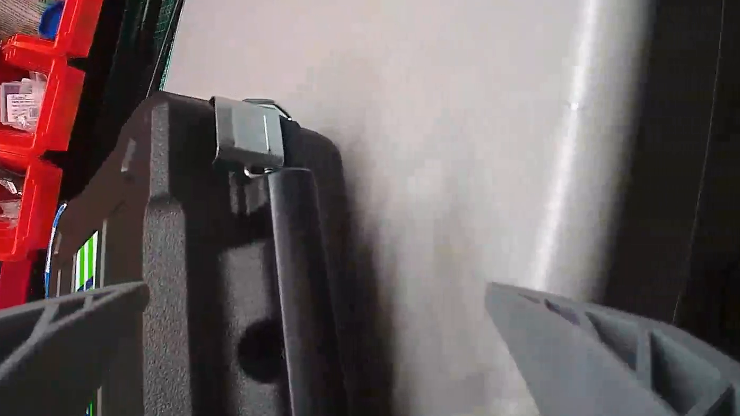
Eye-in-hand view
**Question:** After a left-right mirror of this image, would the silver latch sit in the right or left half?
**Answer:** right

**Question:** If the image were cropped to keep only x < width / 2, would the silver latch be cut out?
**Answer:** no

